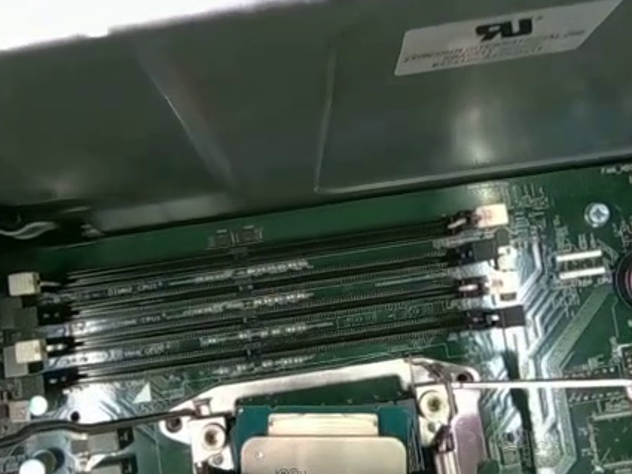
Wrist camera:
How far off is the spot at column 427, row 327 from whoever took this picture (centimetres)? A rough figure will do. 19 cm or so.
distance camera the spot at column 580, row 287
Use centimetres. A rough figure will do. 19 cm, roughly.
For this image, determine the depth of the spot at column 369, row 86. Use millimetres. Looks like 102 mm.
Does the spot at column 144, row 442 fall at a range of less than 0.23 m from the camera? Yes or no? Yes
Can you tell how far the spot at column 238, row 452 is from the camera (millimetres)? Approximately 146 mm.
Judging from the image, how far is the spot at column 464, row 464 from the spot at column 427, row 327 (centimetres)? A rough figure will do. roughly 4 cm
